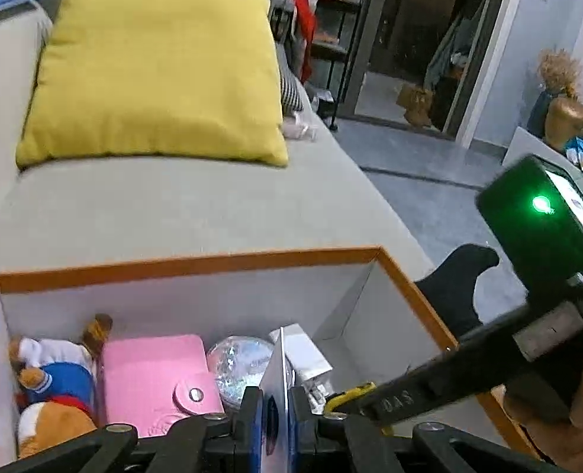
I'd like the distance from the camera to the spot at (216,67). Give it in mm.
703
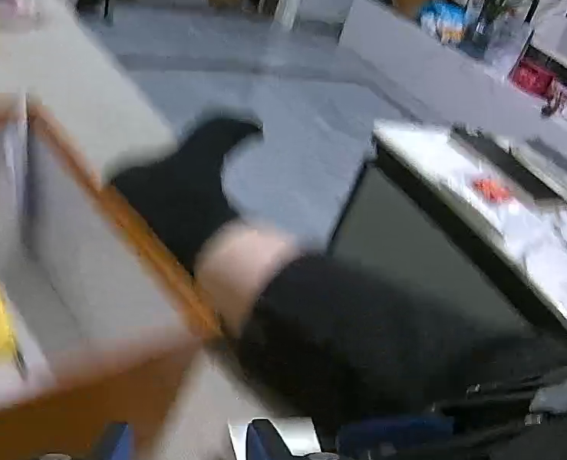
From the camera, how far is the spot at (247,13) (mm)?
2875
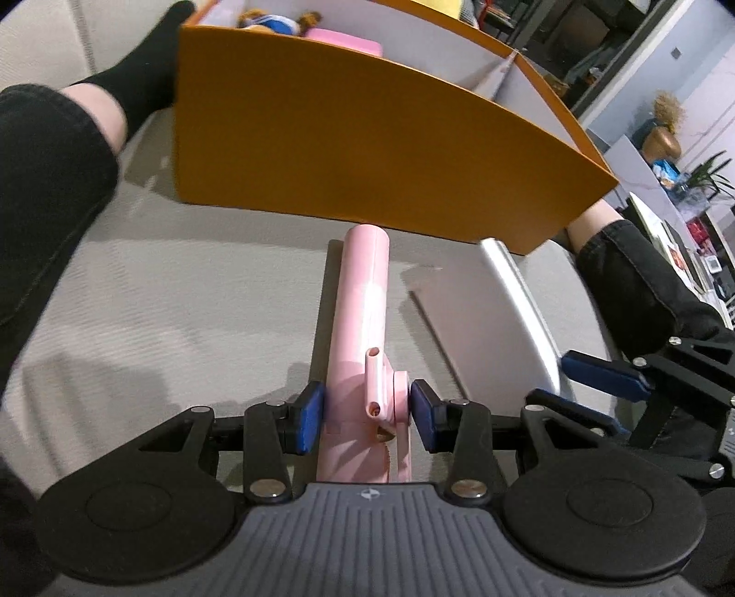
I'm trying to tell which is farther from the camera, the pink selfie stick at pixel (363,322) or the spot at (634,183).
spot at (634,183)
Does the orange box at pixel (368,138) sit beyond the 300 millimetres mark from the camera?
nope
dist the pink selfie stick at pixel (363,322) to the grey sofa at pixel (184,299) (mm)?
94
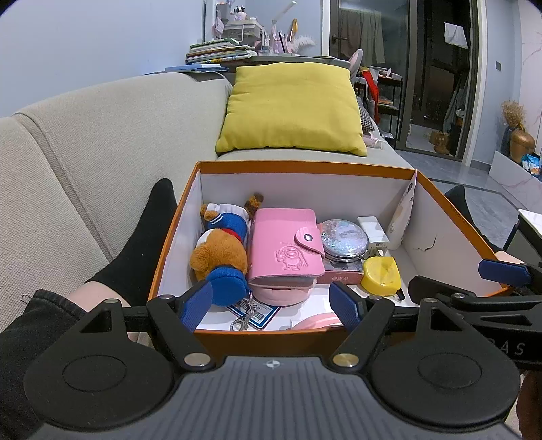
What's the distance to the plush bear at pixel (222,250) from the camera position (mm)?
235
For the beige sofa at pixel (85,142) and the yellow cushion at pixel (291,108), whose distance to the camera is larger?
yellow cushion
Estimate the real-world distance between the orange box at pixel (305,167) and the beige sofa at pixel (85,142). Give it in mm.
321
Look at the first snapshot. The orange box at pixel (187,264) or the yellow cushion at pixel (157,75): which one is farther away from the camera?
yellow cushion
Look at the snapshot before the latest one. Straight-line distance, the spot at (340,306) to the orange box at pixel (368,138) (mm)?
83
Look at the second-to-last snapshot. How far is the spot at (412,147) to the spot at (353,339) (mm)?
99
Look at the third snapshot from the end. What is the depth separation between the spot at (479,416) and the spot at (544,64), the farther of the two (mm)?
1947
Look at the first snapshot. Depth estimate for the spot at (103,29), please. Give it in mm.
688
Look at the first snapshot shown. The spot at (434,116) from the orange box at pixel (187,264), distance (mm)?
3066
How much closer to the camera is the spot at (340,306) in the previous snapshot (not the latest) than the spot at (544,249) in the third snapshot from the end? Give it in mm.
579
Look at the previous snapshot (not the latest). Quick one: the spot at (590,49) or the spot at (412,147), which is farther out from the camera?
spot at (590,49)
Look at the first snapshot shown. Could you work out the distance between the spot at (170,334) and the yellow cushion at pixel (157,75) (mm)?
504
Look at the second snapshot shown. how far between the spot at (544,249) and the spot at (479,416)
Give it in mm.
595
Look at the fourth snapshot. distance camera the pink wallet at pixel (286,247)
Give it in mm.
259
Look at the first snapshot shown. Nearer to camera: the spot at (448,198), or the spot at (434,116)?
spot at (448,198)
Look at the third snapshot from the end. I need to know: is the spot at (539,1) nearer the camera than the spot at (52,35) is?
nope
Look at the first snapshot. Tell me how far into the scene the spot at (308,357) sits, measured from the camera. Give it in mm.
344
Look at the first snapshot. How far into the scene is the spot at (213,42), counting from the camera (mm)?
718
